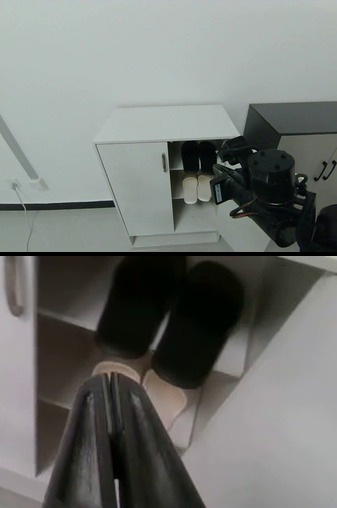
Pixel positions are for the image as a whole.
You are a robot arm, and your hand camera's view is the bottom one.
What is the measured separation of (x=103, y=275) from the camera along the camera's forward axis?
23.44 inches

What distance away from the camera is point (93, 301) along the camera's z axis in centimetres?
57.5

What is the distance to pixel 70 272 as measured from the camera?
1.933ft

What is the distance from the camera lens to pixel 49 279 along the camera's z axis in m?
0.578

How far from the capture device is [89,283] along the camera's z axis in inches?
23.14

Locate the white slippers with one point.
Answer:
[175, 410]

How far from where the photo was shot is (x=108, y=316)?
555mm
